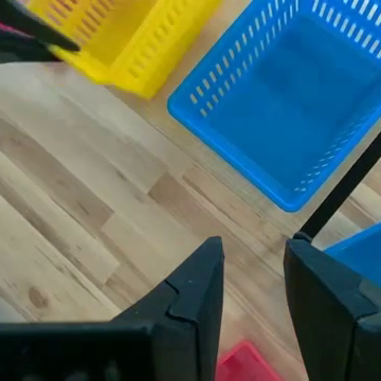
Q: Looking at the image, is the blue basket at column 312, row 86 situated on the gripper's left or right?
(a) right (b) left
A: (a) right
Q: How far do you have to raise or lower the gripper, in its own frame, to point straight at the blue basket at column 312, row 86?
(a) up 3.8cm (b) down 3.8cm
A: (a) up 3.8cm
